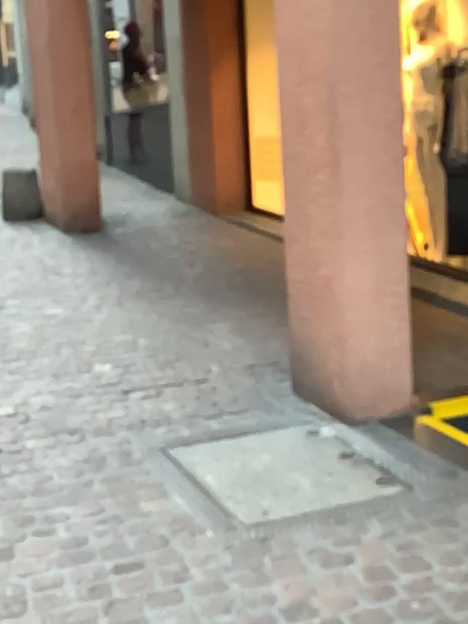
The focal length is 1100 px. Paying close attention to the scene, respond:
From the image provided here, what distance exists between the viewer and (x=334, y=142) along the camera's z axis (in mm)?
3789

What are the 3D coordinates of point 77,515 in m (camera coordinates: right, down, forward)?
(-0.45, 0.59, 3.24)

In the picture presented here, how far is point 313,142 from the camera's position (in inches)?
150

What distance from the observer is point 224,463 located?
3.61 m

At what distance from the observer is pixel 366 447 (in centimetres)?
371

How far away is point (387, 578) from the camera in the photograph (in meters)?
2.73

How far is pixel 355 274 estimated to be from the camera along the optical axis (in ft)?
12.7

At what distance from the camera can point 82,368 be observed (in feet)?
15.4

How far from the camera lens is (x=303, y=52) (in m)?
3.80

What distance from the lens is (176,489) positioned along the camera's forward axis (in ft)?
11.2
